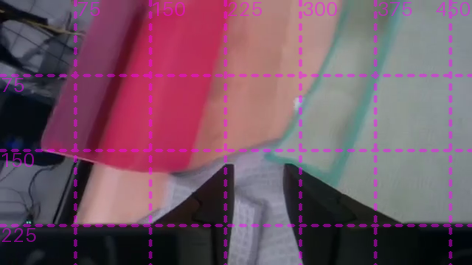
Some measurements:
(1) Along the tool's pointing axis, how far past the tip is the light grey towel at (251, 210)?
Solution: 6.6 cm.
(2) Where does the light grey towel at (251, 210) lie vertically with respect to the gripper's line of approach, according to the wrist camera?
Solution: Down by 6.9 cm.
